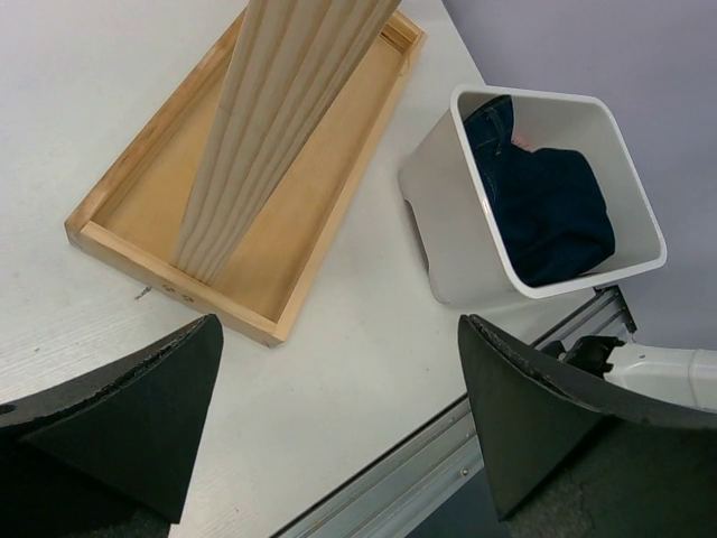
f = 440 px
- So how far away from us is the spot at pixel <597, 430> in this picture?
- The depth is 0.065 m.
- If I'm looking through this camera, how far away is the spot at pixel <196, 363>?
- Approximately 0.127 m.
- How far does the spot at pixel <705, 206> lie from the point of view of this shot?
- Roughly 0.678 m.
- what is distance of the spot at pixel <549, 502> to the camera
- Depth: 0.082 m.
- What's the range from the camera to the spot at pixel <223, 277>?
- That's 0.503 m.
